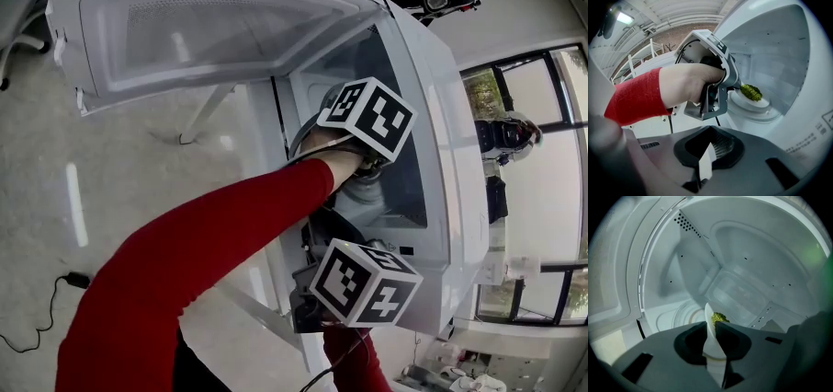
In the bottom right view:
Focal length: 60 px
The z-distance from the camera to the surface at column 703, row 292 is 11.0 inches.
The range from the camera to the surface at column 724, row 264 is 7.9 inches.
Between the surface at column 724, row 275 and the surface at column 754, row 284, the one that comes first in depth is the surface at column 754, row 284.
